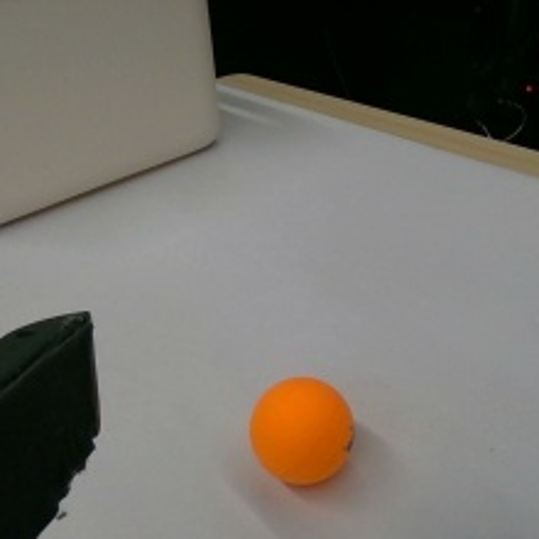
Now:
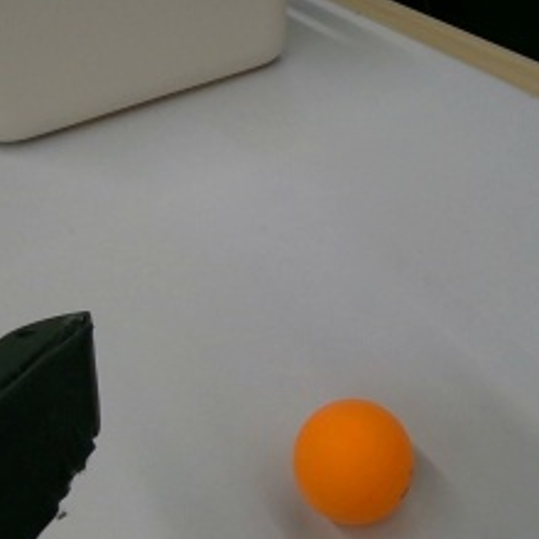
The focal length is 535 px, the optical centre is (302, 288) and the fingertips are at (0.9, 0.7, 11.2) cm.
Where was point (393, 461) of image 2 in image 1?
[336, 420]
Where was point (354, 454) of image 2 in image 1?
[301, 417]
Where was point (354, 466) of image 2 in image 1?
[301, 426]
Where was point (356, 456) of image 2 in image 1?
[303, 418]
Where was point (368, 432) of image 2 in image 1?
[313, 398]
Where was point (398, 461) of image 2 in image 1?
[341, 420]
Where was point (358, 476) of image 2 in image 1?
[305, 432]
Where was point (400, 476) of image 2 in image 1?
[344, 431]
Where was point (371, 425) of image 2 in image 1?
[315, 393]
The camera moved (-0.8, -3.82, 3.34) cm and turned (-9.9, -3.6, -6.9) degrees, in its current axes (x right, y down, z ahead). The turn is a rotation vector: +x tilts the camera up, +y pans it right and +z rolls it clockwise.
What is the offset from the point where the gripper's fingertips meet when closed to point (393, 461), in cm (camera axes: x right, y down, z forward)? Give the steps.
Same point in image 1: (336, 420)
Lens distortion: small
Without the rotation = (336, 420) rotated by (9.9, 3.6, 6.9) degrees = (358, 331)
Shift in y = 331 - 461 = -130 px
Pixels from centre = 331 - 288 = 43 px
Depth = (focal length · move down - pixels from centre · move ahead) / shift = (535 · (-3.82) - 43 · 3.34) / (-130) = (-2043.7 - 143.62) / (-130) = -2187.32 / (-130) = 16.8 cm
Right of the camera = (x - centre x) · depth / focal length = (393 - 302) · 16.8 / 535 = 2.9 cm
Down from the camera = (y - centre y) · depth / focal length = (461 - 288) · 16.8 / 535 = 5.4 cm
Offset = (right, down, depth) - fingertips = (2.9, 5.4, 16.8) - (0.9, 0.7, 11.2) = (2.0, 4.7, 5.6) cm
Would closing now pinch that exact spot? no
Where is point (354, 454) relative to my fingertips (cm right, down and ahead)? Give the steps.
Same point in image 1: (301, 417)
Lens distortion: small
Without the rotation = (301, 417) rotated by (9.9, 3.6, 6.9) degrees = (325, 323)
Shift in y = 323 - 454 = -131 px
Pixels from centre = 323 - 288 = 35 px
Depth = (focal length · move down - pixels from centre · move ahead) / shift = (535 · (-3.82) - 35 · 3.34) / (-131) = (-2043.7 - 116.9) / (-131) = -2160.6 / (-131) = 16.5 cm
Right of the camera = (x - centre x) · depth / focal length = (354 - 302) · 16.5 / 535 = 1.6 cm
Down from the camera = (y - centre y) · depth / focal length = (454 - 288) · 16.5 / 535 = 5.1 cm
Offset = (right, down, depth) - fingertips = (1.6, 5.1, 16.5) - (0.9, 0.7, 11.2) = (0.7, 4.4, 5.3) cm
Would closing now pinch that exact spot? no
